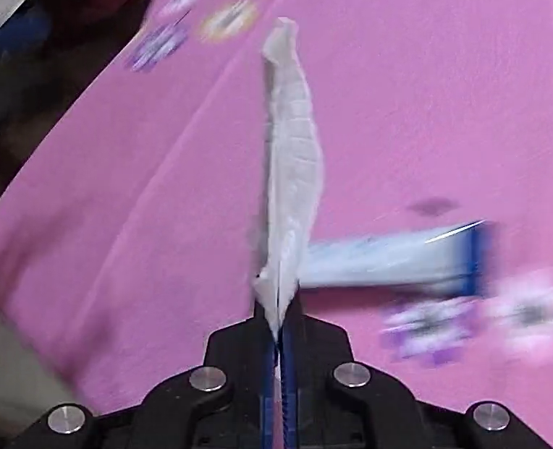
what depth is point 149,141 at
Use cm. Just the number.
36.2
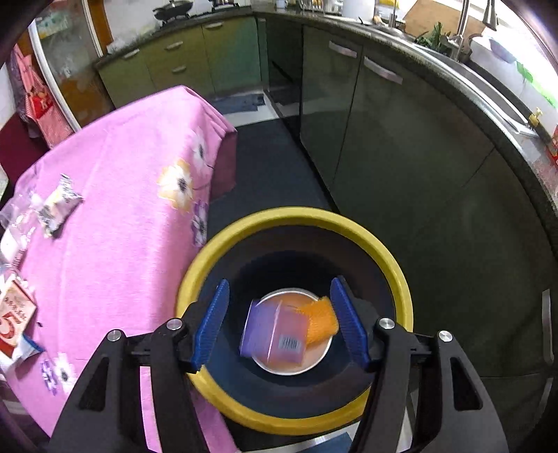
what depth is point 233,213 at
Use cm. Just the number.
101.3
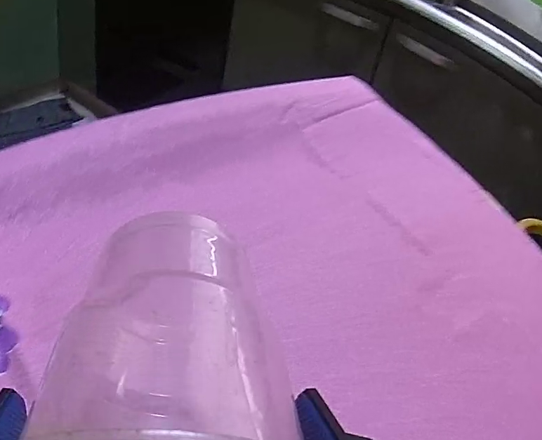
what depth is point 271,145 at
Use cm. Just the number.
33.4
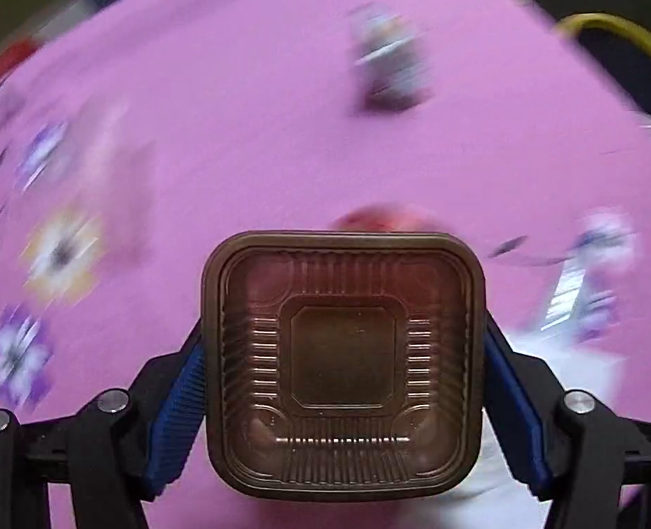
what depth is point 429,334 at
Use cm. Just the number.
11.7
